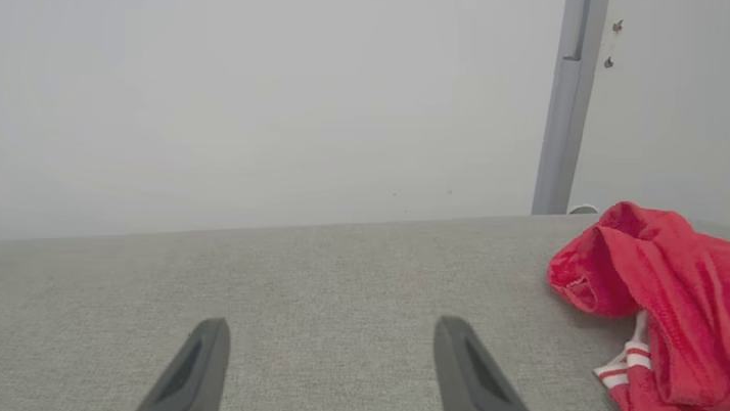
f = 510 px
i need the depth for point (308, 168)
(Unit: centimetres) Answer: 60.6 cm
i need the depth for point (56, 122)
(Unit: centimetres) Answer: 55.0 cm
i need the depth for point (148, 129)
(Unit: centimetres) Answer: 56.7 cm
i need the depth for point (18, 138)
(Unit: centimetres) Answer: 55.1 cm
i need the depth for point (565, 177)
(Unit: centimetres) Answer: 67.3 cm
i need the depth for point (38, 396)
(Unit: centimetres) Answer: 25.5 cm
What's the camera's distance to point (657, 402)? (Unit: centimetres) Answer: 23.5 cm
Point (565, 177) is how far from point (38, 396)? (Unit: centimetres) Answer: 62.2 cm
